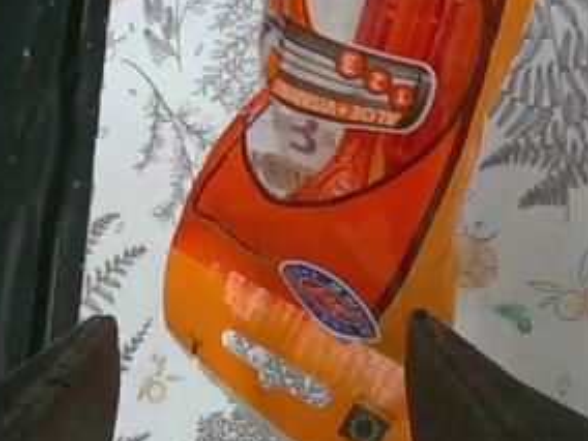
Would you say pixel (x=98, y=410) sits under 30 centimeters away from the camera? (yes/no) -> yes
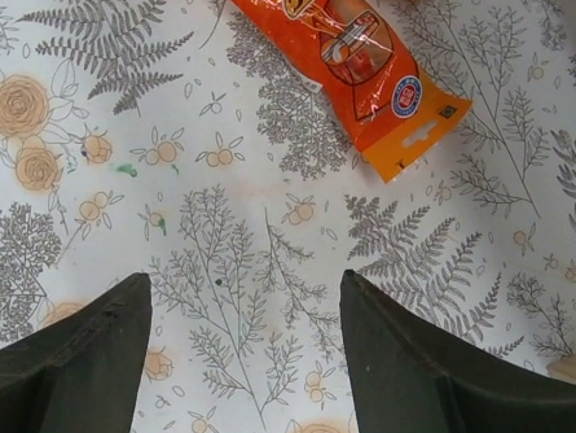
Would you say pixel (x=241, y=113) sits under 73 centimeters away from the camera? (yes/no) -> yes
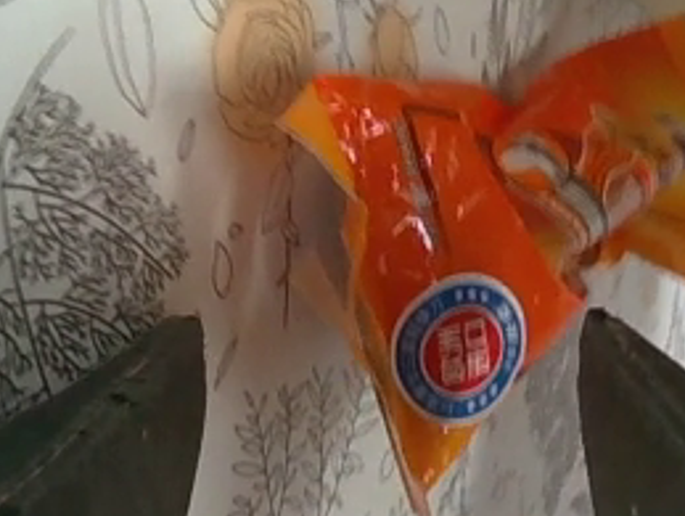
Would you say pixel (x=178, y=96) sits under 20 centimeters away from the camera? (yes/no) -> yes
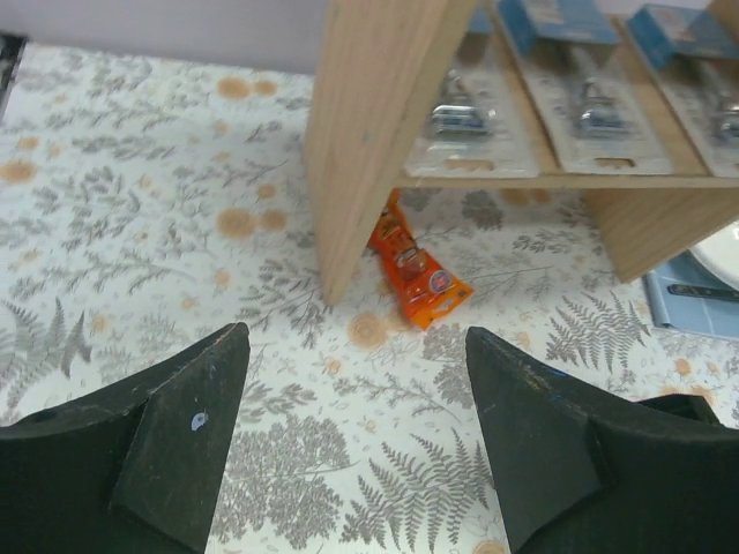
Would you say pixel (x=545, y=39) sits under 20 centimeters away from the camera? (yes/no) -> no
